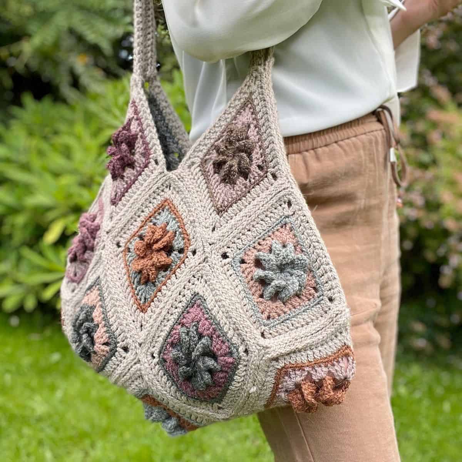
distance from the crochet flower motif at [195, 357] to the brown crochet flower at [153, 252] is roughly 149 mm
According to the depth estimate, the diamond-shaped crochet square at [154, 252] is 1186 mm from the camera.
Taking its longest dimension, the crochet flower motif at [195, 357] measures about 80 mm.
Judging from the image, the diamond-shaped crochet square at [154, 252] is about 140 mm long.
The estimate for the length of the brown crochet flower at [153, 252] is 83 mm.
